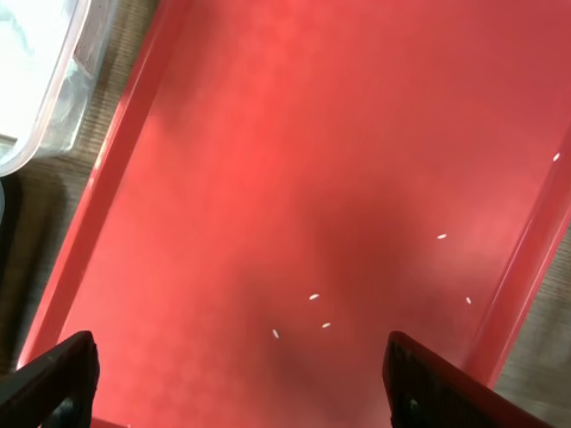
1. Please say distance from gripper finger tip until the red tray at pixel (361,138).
0.190 m
